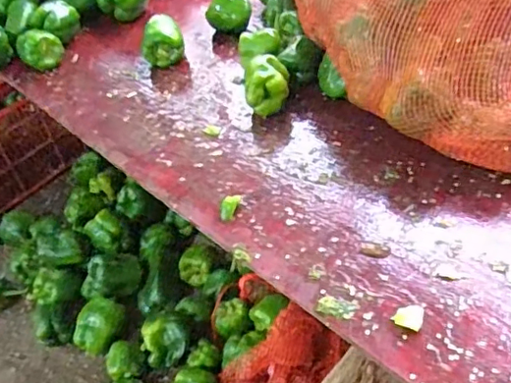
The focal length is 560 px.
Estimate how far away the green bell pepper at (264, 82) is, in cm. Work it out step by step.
Opposite edges: (265, 54), (265, 117)
Real size ~ 9.5 cm
Size in pixels = 117 - 54 = 63 px
Distance = focal length * real size / size in pixels = 560 * 9.5 / 63 = 84.4 cm
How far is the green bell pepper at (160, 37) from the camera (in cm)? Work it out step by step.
Opposite edges: (162, 13), (162, 68)
Real size ~ 9.3 cm
Size in pixels = 68 - 13 = 55 px
Distance = focal length * real size / size in pixels = 560 * 9.3 / 55 = 94.7 cm
